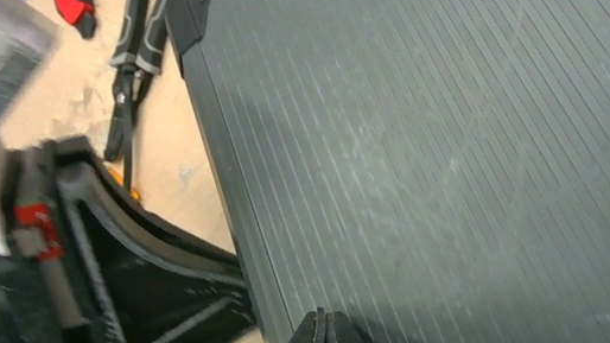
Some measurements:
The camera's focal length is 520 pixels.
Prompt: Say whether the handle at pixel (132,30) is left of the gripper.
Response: yes

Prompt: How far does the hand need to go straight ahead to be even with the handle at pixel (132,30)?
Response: 11.7 in

